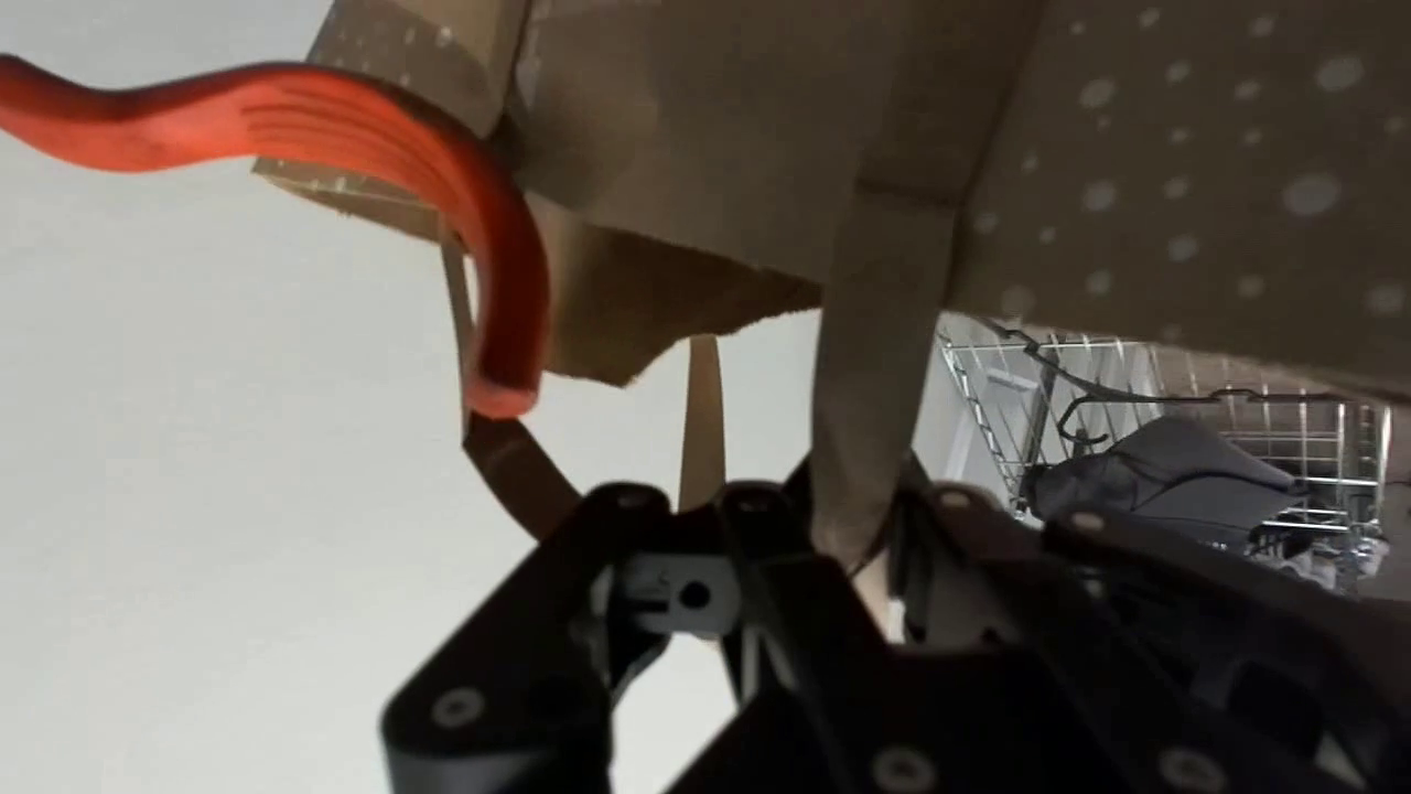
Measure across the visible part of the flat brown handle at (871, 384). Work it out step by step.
Physical span ≈ 1.7 cm
Edge pixels: (813, 372), (922, 395)
Span in the image = √((922 - 813)² + (395 - 372)²) = 111 px
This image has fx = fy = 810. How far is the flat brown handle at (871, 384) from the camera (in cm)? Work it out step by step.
Depth = focal length · physical span / span in the image = 810 · 1.7 / 111 = 12.4 cm
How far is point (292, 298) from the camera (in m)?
0.475
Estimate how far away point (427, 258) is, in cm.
54.1
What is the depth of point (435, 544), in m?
0.547
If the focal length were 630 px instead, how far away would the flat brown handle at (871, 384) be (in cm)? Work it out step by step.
Depth = focal length · physical span / span in the image = 630 · 1.7 / 111 = 9.6 cm
